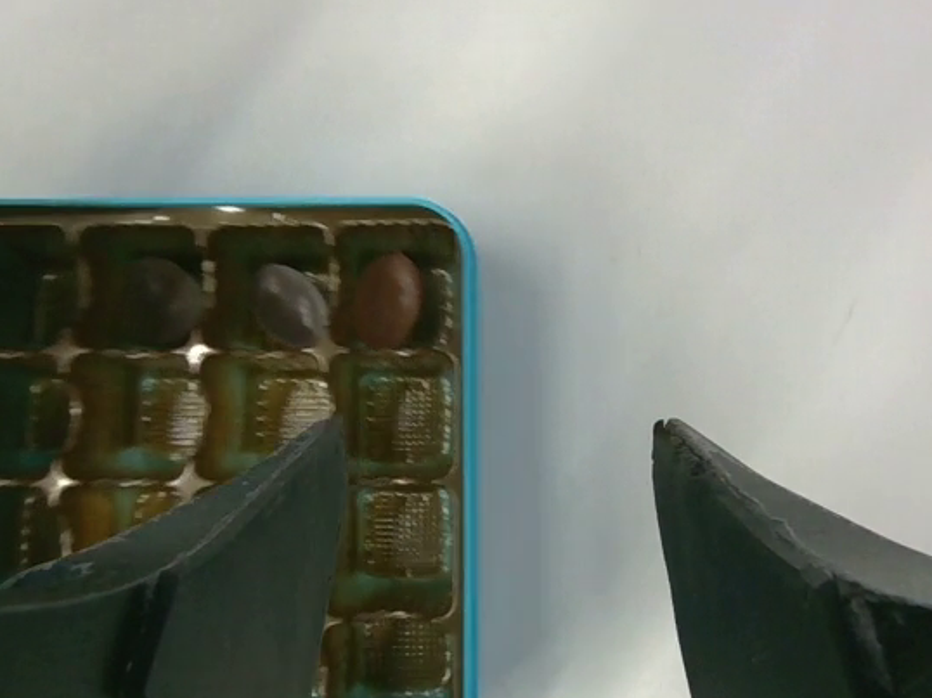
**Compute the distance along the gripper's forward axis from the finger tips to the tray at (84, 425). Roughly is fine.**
2 in

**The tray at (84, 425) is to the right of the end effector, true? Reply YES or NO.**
NO

